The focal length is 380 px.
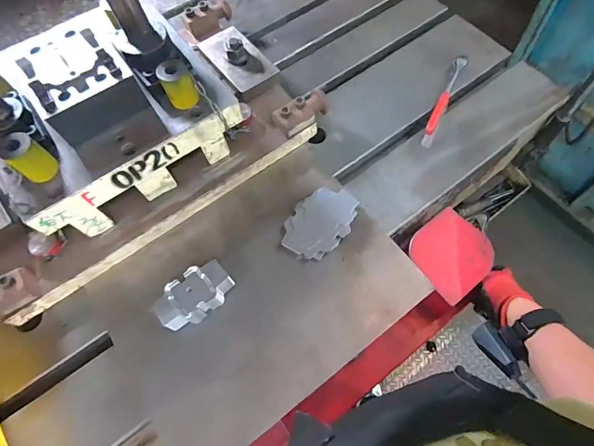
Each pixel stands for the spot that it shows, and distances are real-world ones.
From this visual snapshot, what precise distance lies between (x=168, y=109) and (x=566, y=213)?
2.332m

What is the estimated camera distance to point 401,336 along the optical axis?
2.108 feet

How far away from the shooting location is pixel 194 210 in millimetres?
626

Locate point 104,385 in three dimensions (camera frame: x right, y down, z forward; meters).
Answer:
(-0.272, 0.231, 0.560)

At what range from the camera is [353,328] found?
0.557 meters

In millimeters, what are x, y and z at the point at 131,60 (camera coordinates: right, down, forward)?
(-243, -240, 579)

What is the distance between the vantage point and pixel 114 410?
1.803 feet

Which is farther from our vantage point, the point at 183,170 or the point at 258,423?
the point at 183,170

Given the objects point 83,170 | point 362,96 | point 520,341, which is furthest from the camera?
point 362,96

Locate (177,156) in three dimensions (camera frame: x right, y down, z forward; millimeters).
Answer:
(-179, -101, 585)

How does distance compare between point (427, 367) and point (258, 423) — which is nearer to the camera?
point (258, 423)

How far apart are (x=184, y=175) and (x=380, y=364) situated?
45.8cm

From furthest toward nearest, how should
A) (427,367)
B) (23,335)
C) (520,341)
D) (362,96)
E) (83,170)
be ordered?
1. (427,367)
2. (362,96)
3. (23,335)
4. (83,170)
5. (520,341)

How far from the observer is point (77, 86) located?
53.1cm

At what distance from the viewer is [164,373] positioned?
0.549m

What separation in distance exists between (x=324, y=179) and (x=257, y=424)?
1.267ft

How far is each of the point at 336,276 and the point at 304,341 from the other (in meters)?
0.107

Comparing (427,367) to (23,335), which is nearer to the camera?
(23,335)

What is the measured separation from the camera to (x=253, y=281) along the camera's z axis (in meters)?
0.589

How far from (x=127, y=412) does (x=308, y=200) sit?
1.310 feet

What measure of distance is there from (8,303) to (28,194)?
0.158m

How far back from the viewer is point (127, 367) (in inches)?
22.05

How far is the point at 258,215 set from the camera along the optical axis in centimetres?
63.9
